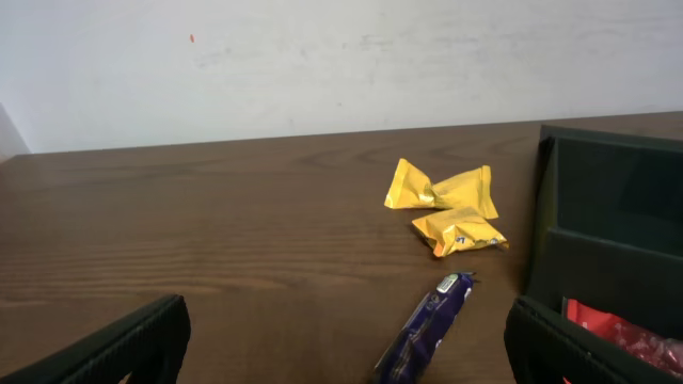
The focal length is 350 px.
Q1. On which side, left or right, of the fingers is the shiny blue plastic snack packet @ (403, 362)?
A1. Right

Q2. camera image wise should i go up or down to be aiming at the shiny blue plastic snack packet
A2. Down

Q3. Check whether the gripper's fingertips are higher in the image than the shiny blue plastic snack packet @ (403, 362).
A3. Yes

